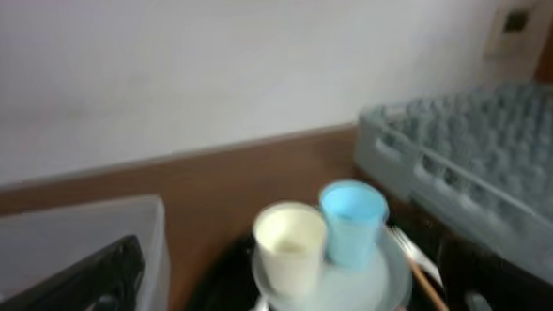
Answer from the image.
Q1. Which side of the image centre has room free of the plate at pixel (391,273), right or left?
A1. Left.

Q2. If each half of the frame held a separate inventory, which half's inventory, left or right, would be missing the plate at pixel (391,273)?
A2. Left.

